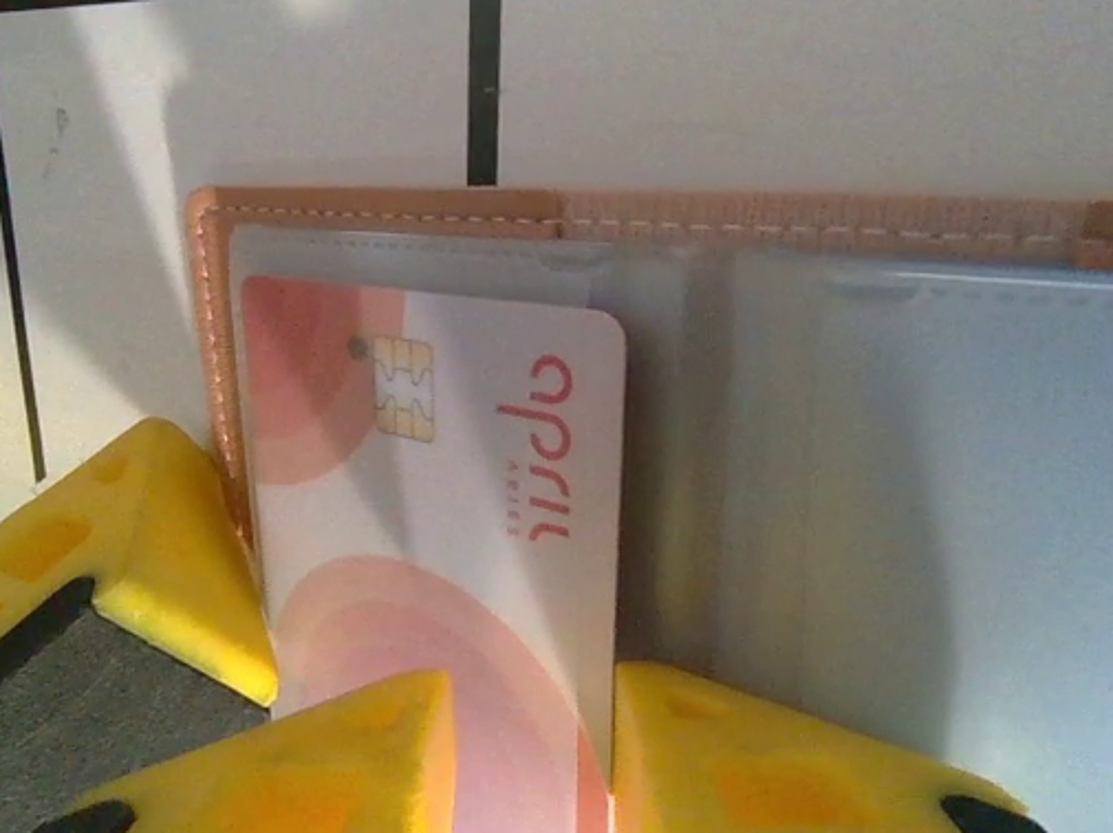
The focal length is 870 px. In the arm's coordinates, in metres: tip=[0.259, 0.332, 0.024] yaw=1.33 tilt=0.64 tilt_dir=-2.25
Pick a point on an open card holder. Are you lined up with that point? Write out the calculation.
Open card holder: at (906, 514)
Where the gripper would land if lowered vertically: (539, 701)
Error right in the image ~ 0.035 m
Error up in the image ~ 0.028 m
Image right, in the arm's axes = (cos(yaw), sin(yaw)) = (cos(1.33), sin(1.33)) = (0.238, 0.971)
Image up, in the arm's axes = (-sin(yaw), cos(yaw)) = (-0.971, 0.238)
Move = error right * image right + error up * image up = 0.035 * (0.238, 0.971) + 0.028 * (-0.971, 0.238) = (-0.019, 0.041) m
Target = tip + move = (0.259, 0.332) + (-0.019, 0.041) = (0.240, 0.373) m
Length of the move = sqrt((-0.019)**2 + 0.041**2) = 0.045 m
Lined up (within 0.02 m)? 0.045 >= 0.02, so no
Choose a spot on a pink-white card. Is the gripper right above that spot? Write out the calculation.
Pink-white card: at (444, 492)
Where the gripper would land if lowered vertically: (539, 701)
Error right in the image ~ -0.012 m
Error up in the image ~ 0.022 m
Image right, in the arm's axes = (cos(yaw), sin(yaw)) = (cos(1.33), sin(1.33)) = (0.238, 0.971)
Image up, in the arm's axes = (-sin(yaw), cos(yaw)) = (-0.971, 0.238)
Move = error right * image right + error up * image up = -0.012 * (0.238, 0.971) + 0.022 * (-0.971, 0.238) = (-0.024, -0.006) m
Target = tip + move = (0.259, 0.332) + (-0.024, -0.006) = (0.235, 0.326) m
Length of the move = sqrt((-0.024)**2 + (-0.006)**2) = 0.025 m
Lined up (within 0.02 m)? 0.025 >= 0.02, so no
